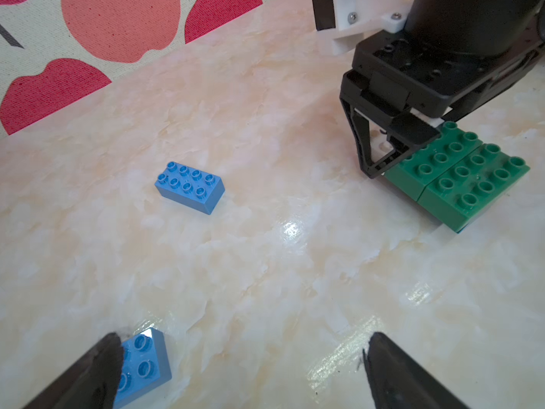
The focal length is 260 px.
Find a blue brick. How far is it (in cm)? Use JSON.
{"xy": [188, 186], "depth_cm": 25.0}
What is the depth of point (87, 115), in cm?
39.4
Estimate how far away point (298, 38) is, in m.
0.410
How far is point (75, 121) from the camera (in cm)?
39.1
